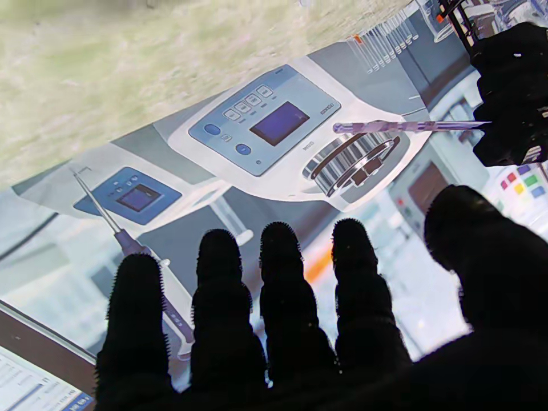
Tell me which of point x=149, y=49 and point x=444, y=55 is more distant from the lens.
point x=444, y=55
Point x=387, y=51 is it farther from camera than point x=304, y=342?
yes
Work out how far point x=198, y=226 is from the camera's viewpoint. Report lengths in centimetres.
roughly 57.6cm
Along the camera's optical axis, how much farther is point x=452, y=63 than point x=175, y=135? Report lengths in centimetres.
roughly 46.5cm
